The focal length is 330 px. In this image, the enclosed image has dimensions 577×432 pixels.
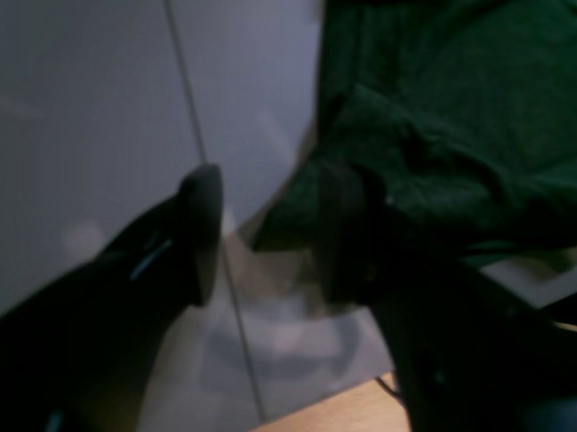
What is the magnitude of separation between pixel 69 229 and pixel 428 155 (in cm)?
16.1

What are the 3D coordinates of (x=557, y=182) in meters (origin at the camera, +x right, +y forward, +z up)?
(0.147, 0.181, 0.018)

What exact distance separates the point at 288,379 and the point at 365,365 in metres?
0.040

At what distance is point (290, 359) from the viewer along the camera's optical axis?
148 millimetres

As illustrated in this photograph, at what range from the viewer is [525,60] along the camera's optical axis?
19.3cm

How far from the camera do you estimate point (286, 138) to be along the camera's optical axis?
14.9 centimetres

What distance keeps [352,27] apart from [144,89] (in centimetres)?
10.1

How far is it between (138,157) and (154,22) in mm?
56

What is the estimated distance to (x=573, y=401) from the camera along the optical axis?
42 millimetres

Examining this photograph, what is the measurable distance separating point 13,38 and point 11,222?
0.223ft

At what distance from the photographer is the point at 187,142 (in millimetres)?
135

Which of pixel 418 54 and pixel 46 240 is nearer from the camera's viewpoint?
pixel 46 240

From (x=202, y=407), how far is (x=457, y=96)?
0.197 m

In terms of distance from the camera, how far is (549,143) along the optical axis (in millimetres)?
197

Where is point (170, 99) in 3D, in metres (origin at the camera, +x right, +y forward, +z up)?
(-0.048, 0.134, 0.048)

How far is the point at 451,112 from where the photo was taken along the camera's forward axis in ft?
0.578

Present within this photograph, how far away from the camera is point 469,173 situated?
169mm

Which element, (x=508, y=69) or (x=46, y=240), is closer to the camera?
(x=46, y=240)

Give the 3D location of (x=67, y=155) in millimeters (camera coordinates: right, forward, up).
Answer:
(-84, 122, 23)

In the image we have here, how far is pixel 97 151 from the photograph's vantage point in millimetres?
125
